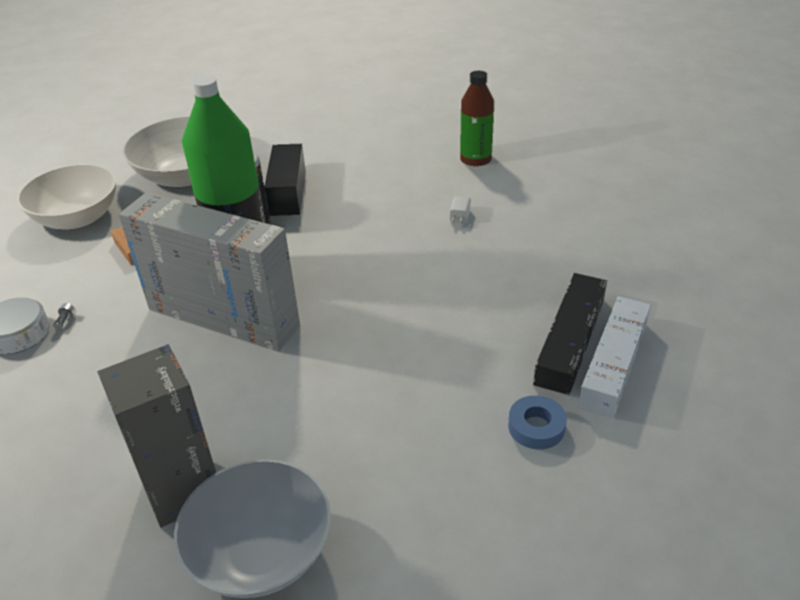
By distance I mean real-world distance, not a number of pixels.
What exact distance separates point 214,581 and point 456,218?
68.5cm

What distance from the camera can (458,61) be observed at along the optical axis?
172.5 cm

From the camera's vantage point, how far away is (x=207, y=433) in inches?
37.38

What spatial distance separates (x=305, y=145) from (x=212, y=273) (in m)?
0.529

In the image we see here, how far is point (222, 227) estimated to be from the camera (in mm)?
987

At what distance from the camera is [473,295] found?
1.127 meters

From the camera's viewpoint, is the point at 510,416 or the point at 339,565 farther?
the point at 510,416

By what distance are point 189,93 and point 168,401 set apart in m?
1.063

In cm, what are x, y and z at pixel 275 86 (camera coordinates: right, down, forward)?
(-26.2, -45.0, 166.2)

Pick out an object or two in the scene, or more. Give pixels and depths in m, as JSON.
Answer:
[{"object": "bottle", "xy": [477, 121], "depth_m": 1.335}, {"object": "block", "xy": [285, 179], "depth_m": 1.276}]

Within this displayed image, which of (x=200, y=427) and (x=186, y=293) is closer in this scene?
(x=200, y=427)

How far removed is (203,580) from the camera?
767mm

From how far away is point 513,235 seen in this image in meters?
1.233

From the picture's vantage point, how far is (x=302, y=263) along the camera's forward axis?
1.197 metres

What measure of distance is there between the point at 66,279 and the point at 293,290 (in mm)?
388

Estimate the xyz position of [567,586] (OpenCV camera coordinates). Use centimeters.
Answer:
(16.7, 28.5, 78.4)

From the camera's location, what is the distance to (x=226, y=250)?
3.176 feet

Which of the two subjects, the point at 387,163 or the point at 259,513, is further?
the point at 387,163
